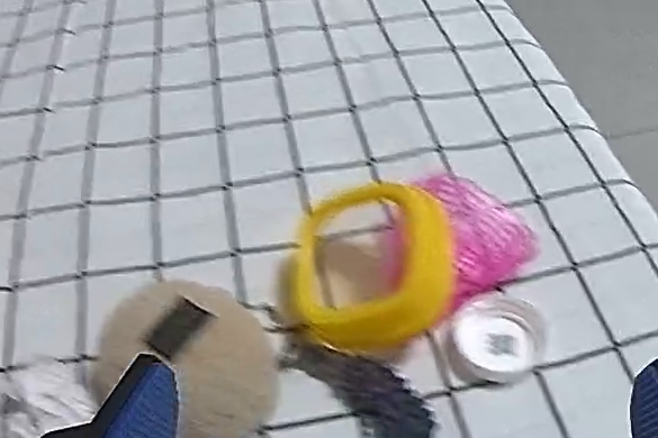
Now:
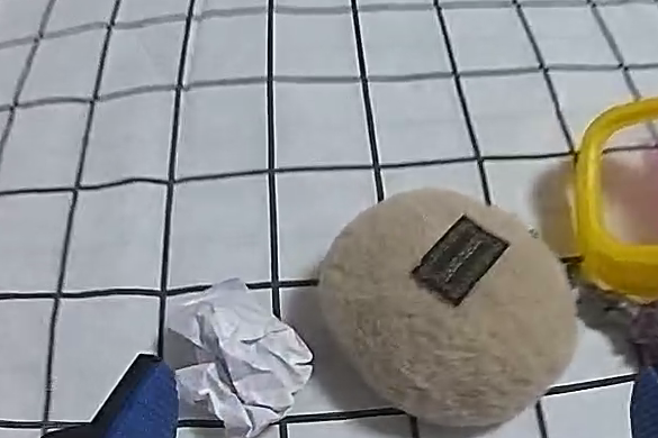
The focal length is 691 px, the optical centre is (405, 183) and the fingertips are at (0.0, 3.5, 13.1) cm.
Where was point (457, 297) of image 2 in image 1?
[168, 355]
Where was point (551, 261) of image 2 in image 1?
[263, 326]
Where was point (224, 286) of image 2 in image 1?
[41, 361]
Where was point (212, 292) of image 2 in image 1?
[32, 365]
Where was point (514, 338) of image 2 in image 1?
[217, 384]
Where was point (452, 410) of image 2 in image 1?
out of view
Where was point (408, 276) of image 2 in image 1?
[140, 343]
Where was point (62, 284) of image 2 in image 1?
out of view
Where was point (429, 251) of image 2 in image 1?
[153, 323]
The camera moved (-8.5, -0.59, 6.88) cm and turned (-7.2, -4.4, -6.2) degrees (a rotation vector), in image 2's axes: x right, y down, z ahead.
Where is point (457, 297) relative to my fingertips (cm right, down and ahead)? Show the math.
Same point in image 1: (168, 355)
Lens distortion: too large to triangulate
Depth ≈ 18.1 cm
Right of the camera = (x − centre x) × depth / focal length = (457 − 405) × 18.1 / 691 = 1.4 cm
Down from the camera = (y − centre y) × depth / focal length = (297 − 183) × 18.1 / 691 = 3.0 cm
From the fingertips = (right, down, depth) − fingertips = (1.4, 3.0, 18.1) − (0.0, 3.5, 13.1) = (1.4, -0.5, 5.0) cm
Is that point where the fingertips would close? no
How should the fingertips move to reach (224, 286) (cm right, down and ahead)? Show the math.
Same point in image 1: (41, 361)
Lens distortion: too large to triangulate
Depth ≈ 21.2 cm
Right of the camera ≈ -5.7 cm
Down from the camera ≈ 3.3 cm
From the fingertips = (right, down, depth) − fingertips = (-5.7, 3.3, 21.2) − (0.0, 3.5, 13.1) = (-5.7, -0.2, 8.1) cm
Is that point where the fingertips would close? no
